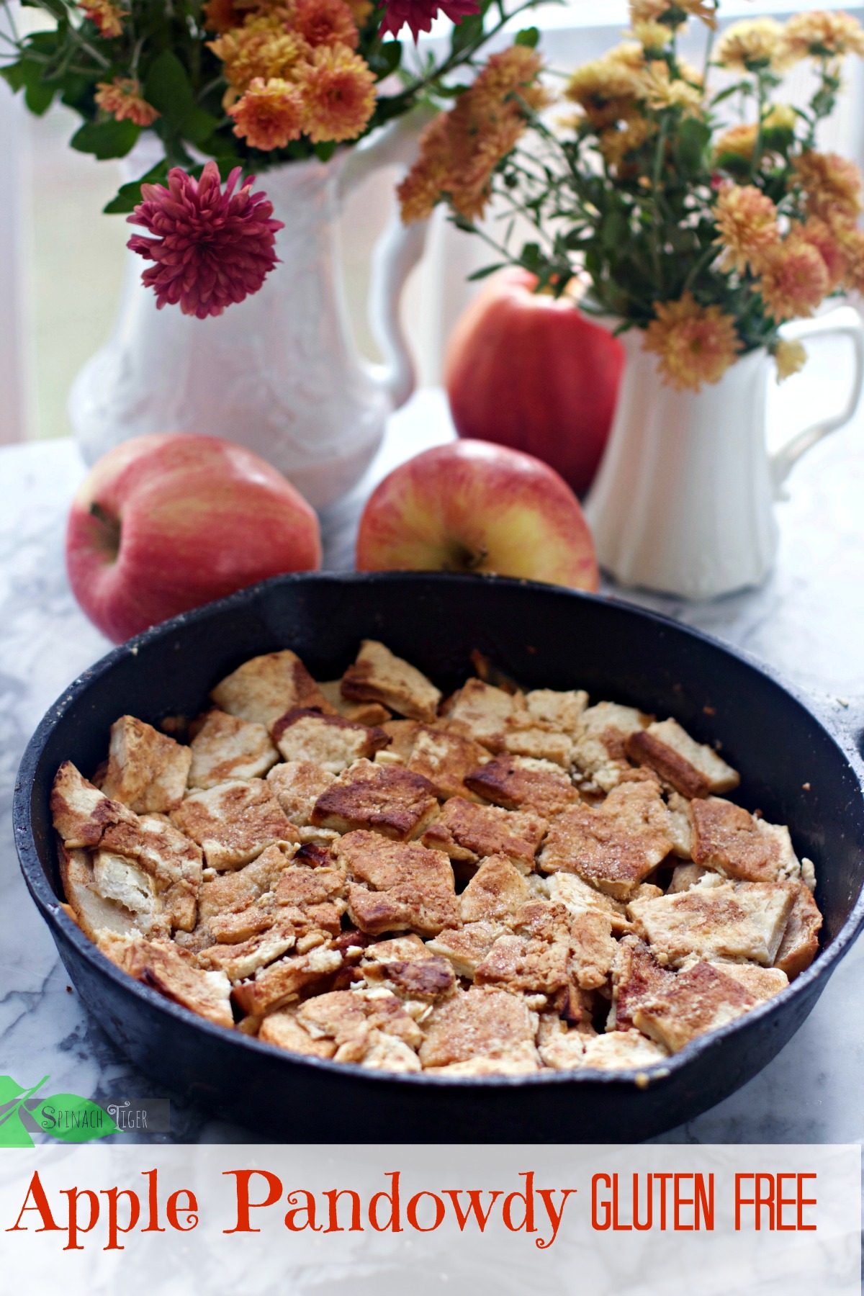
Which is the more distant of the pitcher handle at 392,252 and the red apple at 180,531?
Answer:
The pitcher handle is farther.
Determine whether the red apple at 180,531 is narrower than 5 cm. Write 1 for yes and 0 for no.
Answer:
0
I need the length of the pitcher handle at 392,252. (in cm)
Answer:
12.2 cm or so.
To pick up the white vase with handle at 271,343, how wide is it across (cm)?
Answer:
About 18.9 cm, judging by the image.
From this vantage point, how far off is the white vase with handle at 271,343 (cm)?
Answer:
Roughly 67.0 cm.
